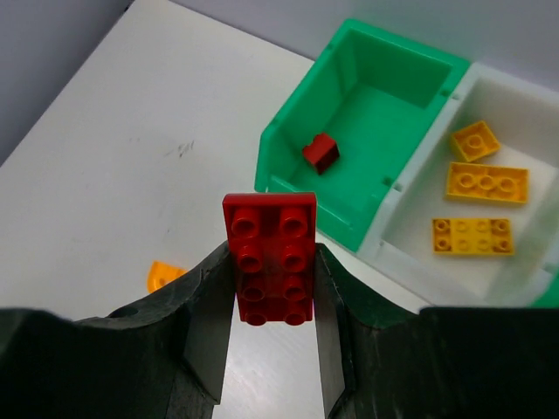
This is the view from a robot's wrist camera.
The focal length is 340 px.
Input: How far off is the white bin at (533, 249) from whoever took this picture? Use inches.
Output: 10.0 in
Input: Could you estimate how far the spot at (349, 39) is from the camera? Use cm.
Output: 32.4 cm
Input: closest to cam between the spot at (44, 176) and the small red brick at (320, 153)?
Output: the small red brick at (320, 153)
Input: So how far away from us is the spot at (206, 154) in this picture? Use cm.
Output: 41.0 cm
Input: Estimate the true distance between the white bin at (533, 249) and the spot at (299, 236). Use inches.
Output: 8.8 in
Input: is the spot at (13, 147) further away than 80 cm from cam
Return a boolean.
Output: false
